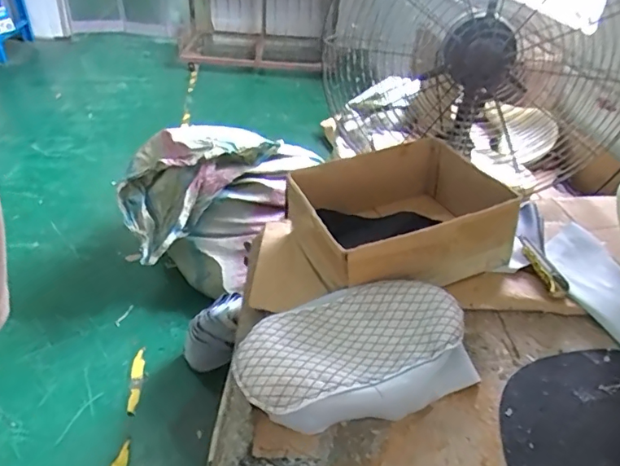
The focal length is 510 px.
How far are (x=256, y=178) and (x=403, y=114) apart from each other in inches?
36.44

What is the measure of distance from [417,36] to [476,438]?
0.774 meters

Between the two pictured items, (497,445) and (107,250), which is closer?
(497,445)

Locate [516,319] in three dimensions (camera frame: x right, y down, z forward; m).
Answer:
(0.328, 0.138, 0.807)

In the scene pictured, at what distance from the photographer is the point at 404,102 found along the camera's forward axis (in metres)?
2.348

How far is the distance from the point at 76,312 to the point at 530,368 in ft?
5.342

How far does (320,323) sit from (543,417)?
1.049 ft

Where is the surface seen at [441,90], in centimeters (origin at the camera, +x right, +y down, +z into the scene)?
(29.5, -31.9, 113.8)

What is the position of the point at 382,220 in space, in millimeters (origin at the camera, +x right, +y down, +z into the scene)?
(145, -25, 1013)

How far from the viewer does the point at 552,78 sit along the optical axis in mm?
1129

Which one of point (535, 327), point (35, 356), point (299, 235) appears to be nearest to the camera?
point (535, 327)

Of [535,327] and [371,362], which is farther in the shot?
[535,327]

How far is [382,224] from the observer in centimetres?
100.8

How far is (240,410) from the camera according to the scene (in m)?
0.713

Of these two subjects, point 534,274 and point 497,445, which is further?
point 534,274

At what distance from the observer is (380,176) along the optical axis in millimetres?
1056

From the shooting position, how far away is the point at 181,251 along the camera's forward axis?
1871 mm

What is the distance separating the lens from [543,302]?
81.9 cm

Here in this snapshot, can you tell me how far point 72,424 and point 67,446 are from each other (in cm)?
7.3

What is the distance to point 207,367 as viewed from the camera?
1608mm

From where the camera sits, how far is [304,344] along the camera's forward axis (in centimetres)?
68.8

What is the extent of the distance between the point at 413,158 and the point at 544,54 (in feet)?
2.275

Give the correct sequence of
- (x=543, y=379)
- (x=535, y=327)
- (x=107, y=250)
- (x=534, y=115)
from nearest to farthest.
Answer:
(x=543, y=379) → (x=535, y=327) → (x=534, y=115) → (x=107, y=250)
